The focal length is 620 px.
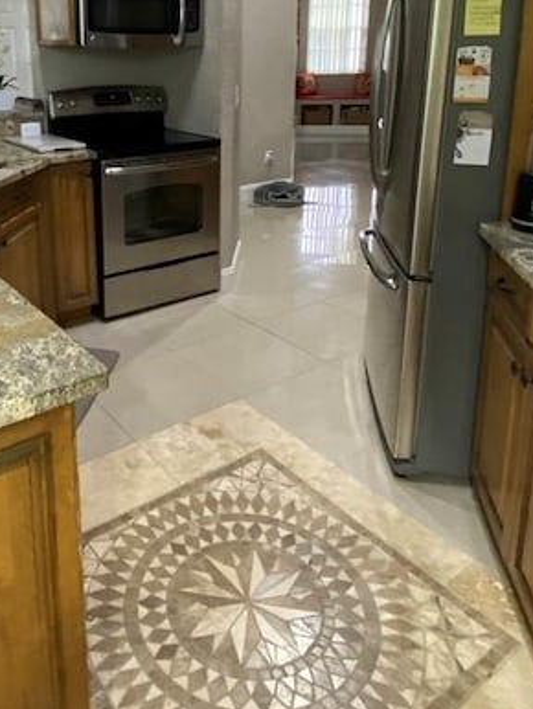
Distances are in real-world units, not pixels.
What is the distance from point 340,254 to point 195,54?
1692mm

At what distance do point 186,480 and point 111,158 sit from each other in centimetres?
150

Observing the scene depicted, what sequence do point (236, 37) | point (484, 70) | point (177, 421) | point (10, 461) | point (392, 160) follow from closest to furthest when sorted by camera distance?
point (10, 461) → point (484, 70) → point (392, 160) → point (177, 421) → point (236, 37)

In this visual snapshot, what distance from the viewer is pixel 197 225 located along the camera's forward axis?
3.27 meters

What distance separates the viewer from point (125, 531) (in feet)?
6.55

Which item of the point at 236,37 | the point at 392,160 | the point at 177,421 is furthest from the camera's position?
the point at 236,37

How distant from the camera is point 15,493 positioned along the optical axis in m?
0.98

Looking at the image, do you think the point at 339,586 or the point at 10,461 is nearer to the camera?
the point at 10,461

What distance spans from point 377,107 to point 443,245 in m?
0.64

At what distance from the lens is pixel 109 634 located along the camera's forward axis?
171 cm

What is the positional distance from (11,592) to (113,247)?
7.18 feet

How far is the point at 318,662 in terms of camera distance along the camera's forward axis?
1724 millimetres

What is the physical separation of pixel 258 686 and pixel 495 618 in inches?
25.0

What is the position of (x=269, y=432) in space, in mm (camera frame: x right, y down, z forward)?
(-13, 250, 2477)

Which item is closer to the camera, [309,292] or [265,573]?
[265,573]

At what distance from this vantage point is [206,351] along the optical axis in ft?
9.77

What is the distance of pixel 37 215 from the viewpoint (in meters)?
2.65

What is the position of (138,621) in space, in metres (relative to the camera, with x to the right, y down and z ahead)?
(-0.34, 0.63, 1.75)

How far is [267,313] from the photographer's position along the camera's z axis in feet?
11.1

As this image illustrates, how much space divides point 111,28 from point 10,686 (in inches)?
104

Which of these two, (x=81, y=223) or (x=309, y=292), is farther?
(x=309, y=292)

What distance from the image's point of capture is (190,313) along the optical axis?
3315mm

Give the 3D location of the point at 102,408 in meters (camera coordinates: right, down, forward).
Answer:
(-0.66, 0.19, 2.52)
